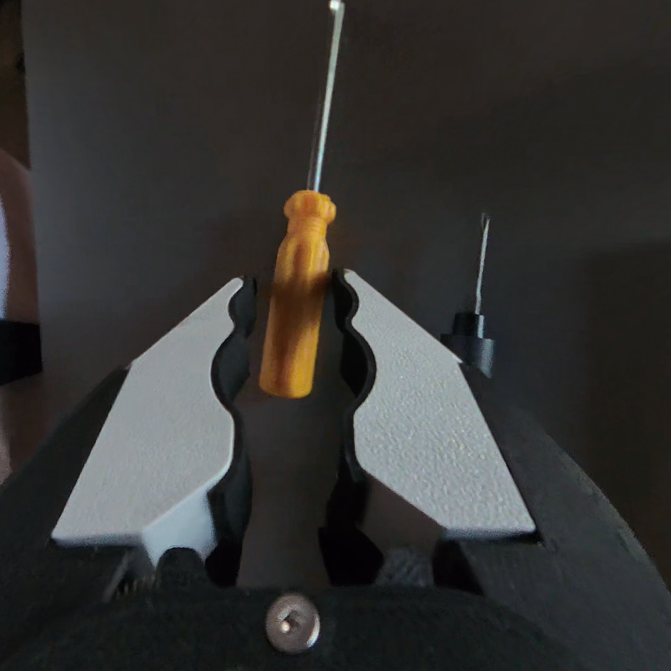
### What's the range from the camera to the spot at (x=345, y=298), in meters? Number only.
0.126

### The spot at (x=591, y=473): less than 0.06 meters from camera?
no

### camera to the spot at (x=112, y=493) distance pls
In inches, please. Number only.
2.6

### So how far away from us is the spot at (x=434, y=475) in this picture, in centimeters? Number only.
7.4

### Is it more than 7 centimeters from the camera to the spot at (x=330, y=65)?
yes

